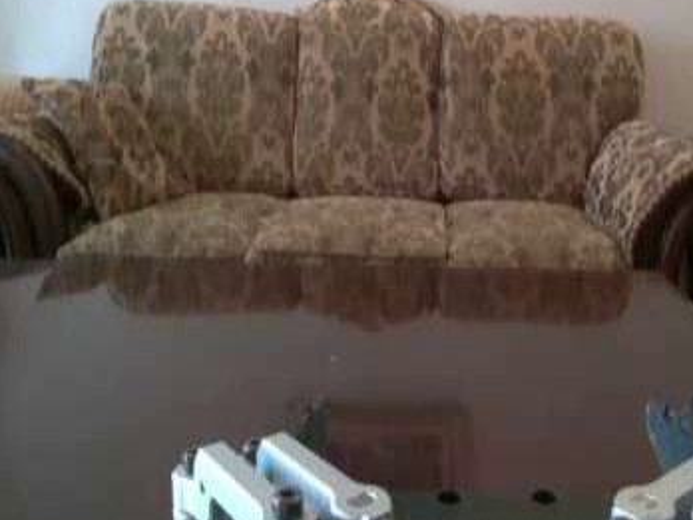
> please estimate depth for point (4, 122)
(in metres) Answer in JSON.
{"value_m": 2.0}
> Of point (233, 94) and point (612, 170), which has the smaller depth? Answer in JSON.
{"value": "point (612, 170)"}
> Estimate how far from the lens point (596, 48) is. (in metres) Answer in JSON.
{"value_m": 2.3}
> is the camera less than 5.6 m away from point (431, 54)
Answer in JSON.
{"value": true}
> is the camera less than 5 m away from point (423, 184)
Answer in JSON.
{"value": true}
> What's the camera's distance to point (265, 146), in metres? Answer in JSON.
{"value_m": 2.5}
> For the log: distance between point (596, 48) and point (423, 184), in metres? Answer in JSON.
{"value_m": 0.8}
